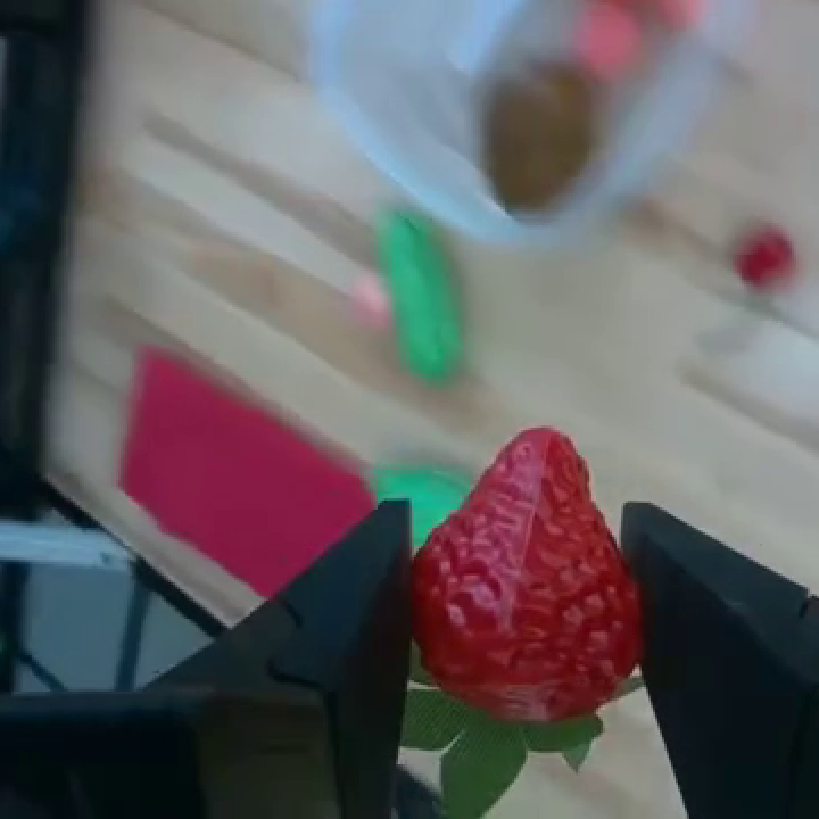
Getting the TCP in line with the red cherry at (765, 253) takes 10.9 cm to the right and 1.1 cm up.
The left/right displacement of the small red strawberry at (526, 601) relative to the tool tip is 0.3 cm to the left.
The approach-axis offset between the TCP and the red cherry at (765, 253) is 20.2 cm.
